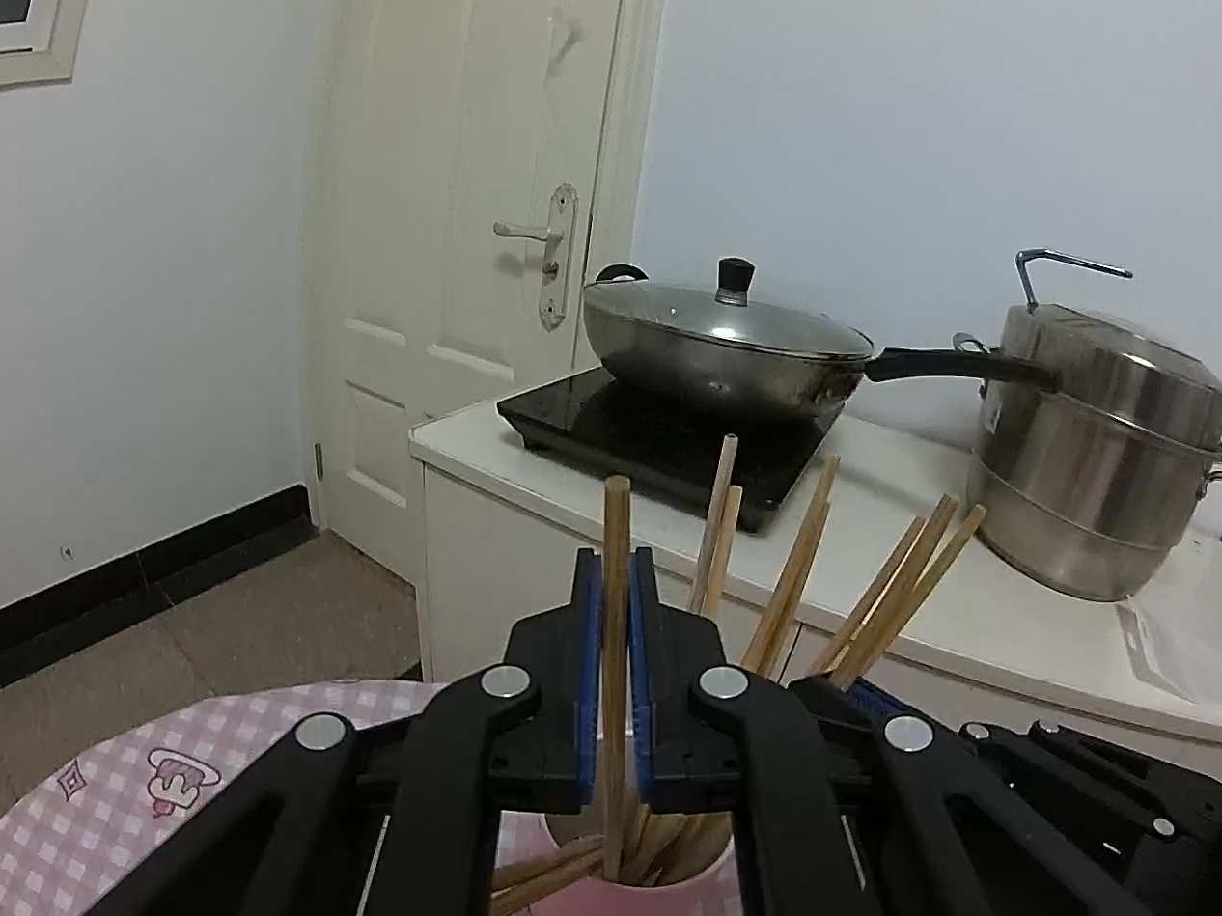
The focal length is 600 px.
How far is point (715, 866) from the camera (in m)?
0.164
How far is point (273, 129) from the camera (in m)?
1.183
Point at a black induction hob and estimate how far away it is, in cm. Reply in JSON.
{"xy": [585, 420], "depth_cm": 54.9}
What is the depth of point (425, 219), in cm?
112.5
